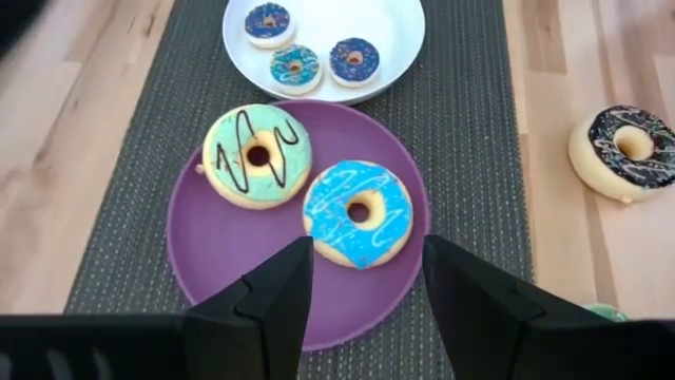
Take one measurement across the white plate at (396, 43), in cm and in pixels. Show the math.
Real size ≈ 18.0 cm
Edge pixels: (226, 51), (419, 51)
Size in pixels = 419 − 226 = 193 px
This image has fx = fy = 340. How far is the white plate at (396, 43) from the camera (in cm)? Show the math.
Distance from the camera = focal length × real size / size in pixels = 340 × 18.0 / 193 = 31.7 cm
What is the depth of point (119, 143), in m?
0.31
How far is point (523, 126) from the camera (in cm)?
31.5
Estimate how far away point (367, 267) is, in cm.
25.6
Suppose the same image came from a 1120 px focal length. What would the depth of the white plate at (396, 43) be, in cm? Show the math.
Distance from the camera = focal length × real size / size in pixels = 1120 × 18.0 / 193 = 104.5 cm
